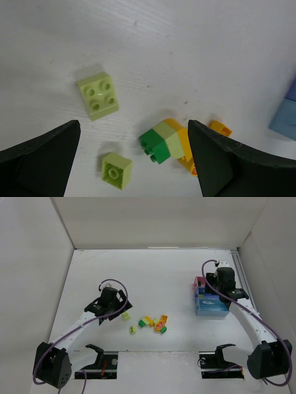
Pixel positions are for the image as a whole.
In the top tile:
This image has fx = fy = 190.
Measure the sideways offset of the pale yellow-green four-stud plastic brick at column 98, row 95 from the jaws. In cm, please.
3.5 centimeters to the left
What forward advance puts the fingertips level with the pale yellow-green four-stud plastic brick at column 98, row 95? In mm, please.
approx. 43 millimeters
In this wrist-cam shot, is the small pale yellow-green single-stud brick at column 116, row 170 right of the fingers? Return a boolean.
false
